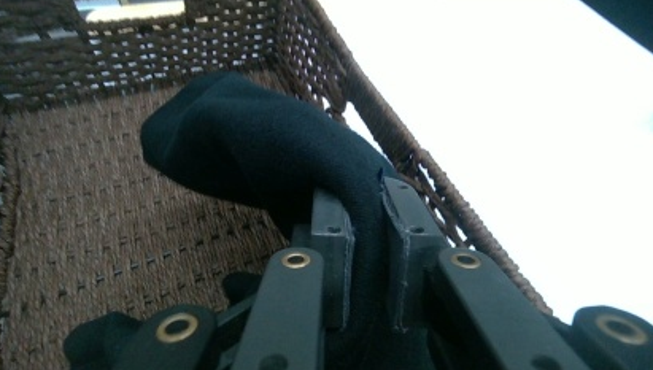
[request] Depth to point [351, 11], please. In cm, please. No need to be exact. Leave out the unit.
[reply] 49
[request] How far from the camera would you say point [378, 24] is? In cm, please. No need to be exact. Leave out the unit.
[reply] 49
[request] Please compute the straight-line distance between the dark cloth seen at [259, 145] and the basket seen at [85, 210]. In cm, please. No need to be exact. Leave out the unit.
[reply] 24
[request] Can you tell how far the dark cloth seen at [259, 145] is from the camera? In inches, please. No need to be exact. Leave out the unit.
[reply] 4
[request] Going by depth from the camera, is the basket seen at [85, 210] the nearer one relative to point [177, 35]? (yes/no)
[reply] Yes
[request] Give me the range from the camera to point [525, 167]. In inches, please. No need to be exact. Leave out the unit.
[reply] 15
